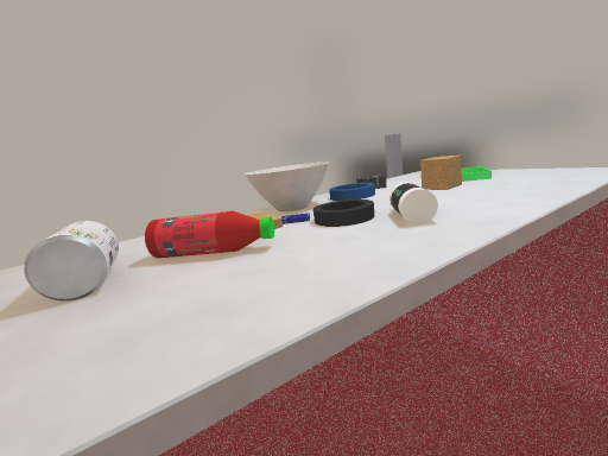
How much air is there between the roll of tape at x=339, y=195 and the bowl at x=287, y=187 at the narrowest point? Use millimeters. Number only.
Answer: 38
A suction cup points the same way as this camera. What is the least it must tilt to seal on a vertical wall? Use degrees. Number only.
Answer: 14
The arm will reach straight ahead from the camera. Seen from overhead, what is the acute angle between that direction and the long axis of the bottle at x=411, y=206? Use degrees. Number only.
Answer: 6
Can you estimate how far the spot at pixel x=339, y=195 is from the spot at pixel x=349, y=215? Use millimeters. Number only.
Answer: 236
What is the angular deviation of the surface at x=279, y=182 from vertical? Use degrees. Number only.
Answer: 27
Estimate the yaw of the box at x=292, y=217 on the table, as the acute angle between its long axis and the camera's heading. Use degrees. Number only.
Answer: 85
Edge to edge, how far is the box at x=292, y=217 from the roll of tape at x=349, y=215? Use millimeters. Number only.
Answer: 10
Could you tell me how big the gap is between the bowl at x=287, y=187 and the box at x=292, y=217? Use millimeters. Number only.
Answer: 67
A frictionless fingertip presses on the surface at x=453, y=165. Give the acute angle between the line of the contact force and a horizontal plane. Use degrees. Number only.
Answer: 0
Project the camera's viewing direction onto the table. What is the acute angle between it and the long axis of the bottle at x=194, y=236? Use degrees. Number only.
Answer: 80
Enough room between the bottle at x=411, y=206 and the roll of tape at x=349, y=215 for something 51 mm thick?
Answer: No
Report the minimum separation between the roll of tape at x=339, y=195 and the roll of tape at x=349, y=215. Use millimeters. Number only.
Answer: 122
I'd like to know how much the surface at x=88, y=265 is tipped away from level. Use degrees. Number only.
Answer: 90
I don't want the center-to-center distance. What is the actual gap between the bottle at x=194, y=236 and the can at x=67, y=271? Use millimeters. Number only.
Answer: 36
